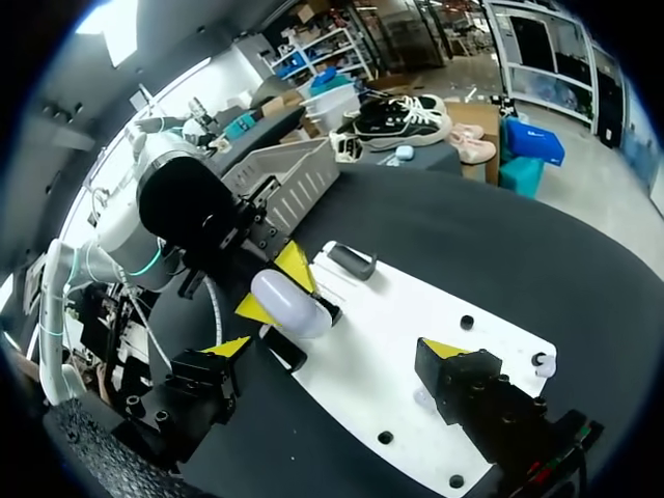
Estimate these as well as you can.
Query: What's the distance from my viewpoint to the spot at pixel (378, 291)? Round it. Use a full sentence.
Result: The spot at pixel (378, 291) appears at a camera distance of 22 centimeters.
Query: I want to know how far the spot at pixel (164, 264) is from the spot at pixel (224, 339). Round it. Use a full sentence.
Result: The actual distance between the spot at pixel (164, 264) and the spot at pixel (224, 339) is close to 15 centimeters.
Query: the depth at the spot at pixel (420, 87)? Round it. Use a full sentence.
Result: From where the picture was taken, the spot at pixel (420, 87) is about 236 centimeters away.
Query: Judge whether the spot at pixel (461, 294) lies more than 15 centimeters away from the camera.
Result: Yes
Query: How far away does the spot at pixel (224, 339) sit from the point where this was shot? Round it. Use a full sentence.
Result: The range from the camera to the spot at pixel (224, 339) is 30 centimeters.
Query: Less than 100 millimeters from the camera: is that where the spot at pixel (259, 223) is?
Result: No
